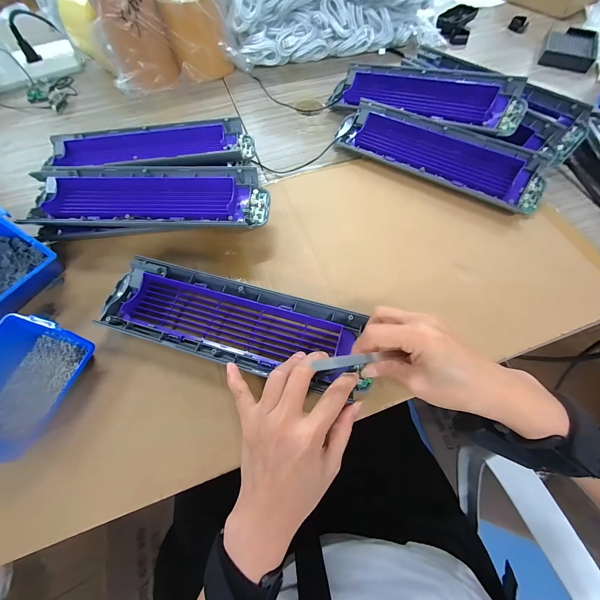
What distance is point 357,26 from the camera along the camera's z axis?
54.8 centimetres

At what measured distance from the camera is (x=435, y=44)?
60.7 centimetres

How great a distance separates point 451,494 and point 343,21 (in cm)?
90.2

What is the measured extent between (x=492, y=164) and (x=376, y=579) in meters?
0.518

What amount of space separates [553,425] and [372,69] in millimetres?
549

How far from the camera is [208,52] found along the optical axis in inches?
20.00

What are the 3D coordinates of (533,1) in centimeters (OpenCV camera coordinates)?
(61.2, -78.2, 70.9)

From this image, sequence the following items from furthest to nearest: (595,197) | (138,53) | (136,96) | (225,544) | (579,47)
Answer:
1. (579,47)
2. (136,96)
3. (138,53)
4. (595,197)
5. (225,544)

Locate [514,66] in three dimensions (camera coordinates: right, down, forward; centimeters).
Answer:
(47.2, -51.3, 59.5)

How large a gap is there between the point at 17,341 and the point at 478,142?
58.7 cm

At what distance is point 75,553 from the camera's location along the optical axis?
45.3 centimetres

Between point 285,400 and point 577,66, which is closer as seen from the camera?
point 285,400

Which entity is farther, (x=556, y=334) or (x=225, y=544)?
(x=556, y=334)

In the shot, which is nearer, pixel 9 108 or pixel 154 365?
pixel 154 365

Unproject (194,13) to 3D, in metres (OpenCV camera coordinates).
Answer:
(-0.179, -0.485, 0.458)

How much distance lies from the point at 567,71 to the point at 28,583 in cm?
131.8

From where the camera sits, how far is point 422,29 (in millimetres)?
596

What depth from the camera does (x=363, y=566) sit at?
11.73 inches

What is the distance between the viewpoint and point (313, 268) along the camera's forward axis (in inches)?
12.93

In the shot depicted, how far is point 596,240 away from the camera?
355 millimetres

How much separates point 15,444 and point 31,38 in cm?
75.7

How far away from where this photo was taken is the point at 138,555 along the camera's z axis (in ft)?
1.963

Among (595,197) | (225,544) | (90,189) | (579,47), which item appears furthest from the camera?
(579,47)
